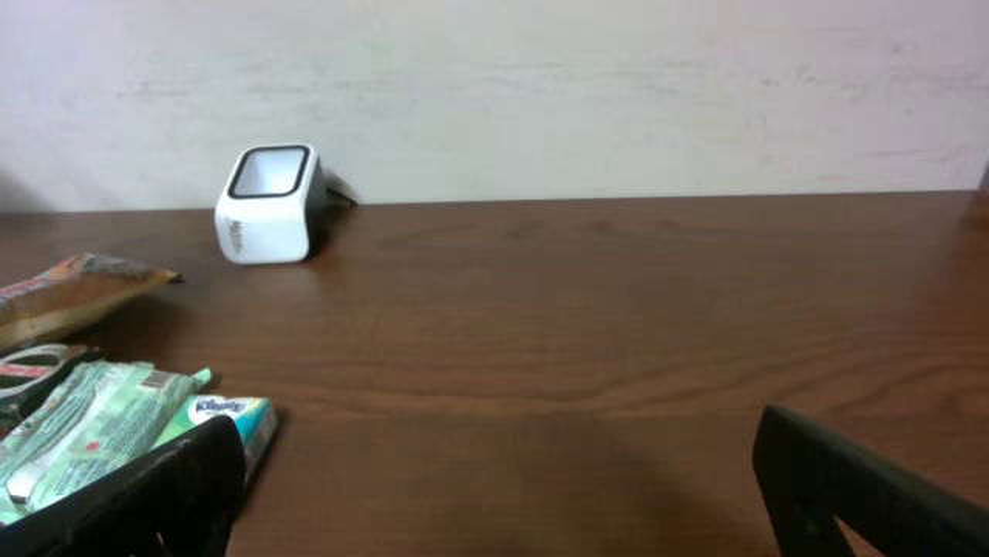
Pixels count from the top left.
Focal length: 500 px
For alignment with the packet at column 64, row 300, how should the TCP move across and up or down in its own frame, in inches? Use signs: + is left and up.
(+12.8, -4.0)
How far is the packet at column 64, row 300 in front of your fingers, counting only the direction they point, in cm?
26.0
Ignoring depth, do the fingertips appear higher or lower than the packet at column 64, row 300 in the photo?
lower
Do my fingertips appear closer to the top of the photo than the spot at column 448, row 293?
no
